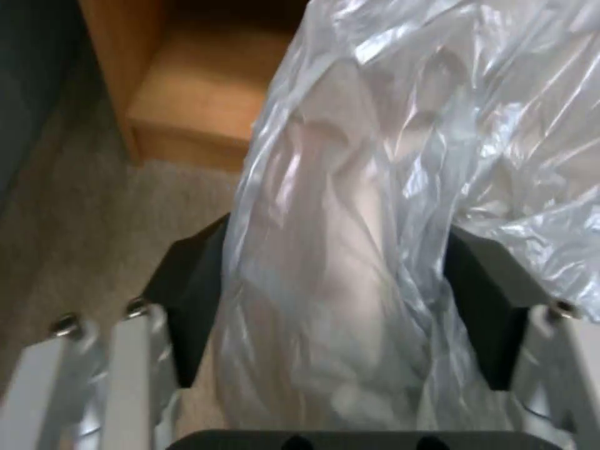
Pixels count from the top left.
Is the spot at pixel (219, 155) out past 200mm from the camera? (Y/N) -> Y
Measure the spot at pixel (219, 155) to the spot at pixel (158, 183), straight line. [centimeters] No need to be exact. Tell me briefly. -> Going straight from the spot at pixel (219, 155) to the spot at pixel (158, 183) covers 9cm.
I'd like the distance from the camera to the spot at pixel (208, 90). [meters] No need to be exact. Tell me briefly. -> The distance from the camera to the spot at pixel (208, 90) is 0.43m.
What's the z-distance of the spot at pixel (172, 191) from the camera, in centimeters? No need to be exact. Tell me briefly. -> The spot at pixel (172, 191) is at a depth of 43cm.
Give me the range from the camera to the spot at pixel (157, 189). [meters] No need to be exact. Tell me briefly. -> From the lens, the spot at pixel (157, 189) is about 0.42m away.
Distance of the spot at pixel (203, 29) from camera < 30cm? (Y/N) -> N
